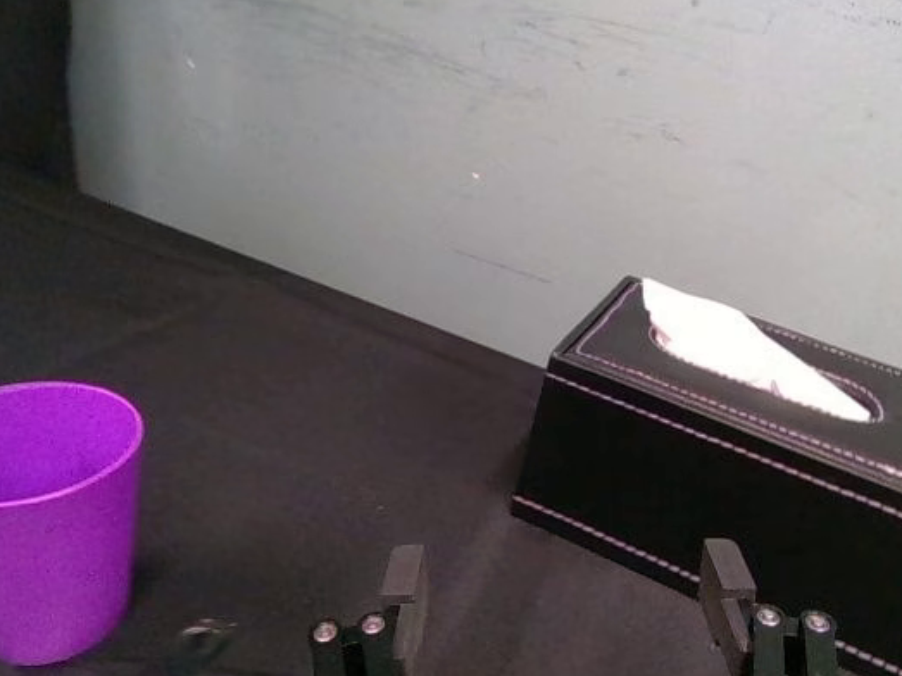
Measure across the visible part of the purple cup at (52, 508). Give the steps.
Physical span ≈ 9.5 cm
Edges: (52, 381), (52, 661)
Span in pixels = 661 - 381 = 280 px
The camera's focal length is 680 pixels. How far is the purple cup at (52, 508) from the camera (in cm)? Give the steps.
Distance = focal length × physical span / span in pixels = 680 × 9.5 / 280 = 23.1 cm
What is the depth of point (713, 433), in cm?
28.2
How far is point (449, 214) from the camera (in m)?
0.75
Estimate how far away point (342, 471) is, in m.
0.35
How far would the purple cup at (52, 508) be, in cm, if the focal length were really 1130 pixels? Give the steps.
Distance = focal length × physical span / span in pixels = 1130 × 9.5 / 280 = 38.3 cm
